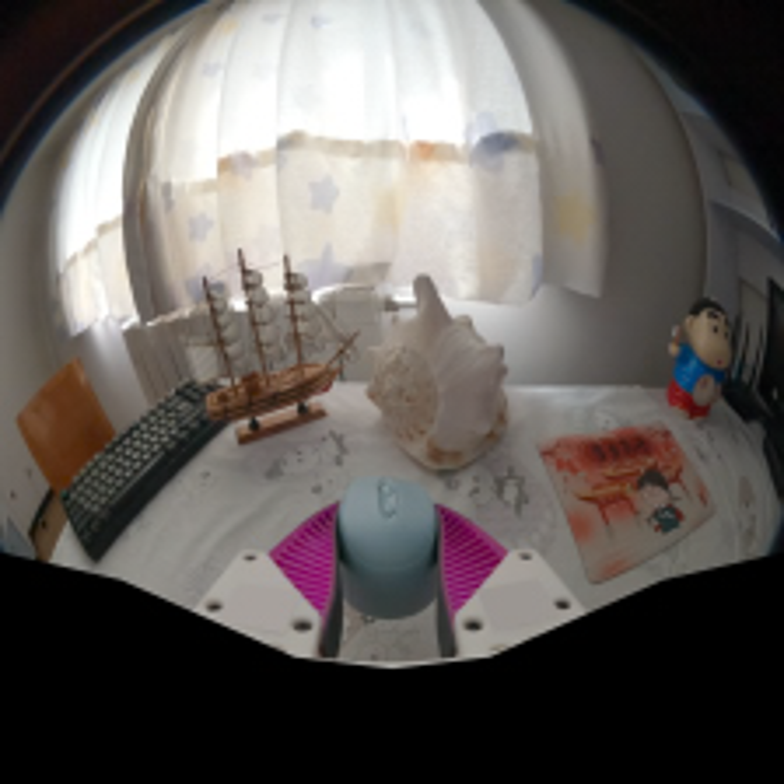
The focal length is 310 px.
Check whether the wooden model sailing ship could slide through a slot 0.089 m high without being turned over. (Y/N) N
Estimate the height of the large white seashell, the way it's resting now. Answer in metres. 0.159 m
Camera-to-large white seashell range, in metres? 0.311 m
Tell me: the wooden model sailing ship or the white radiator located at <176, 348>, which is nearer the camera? the wooden model sailing ship
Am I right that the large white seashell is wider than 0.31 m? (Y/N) N
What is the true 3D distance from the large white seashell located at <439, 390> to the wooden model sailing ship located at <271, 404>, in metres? 0.203 m
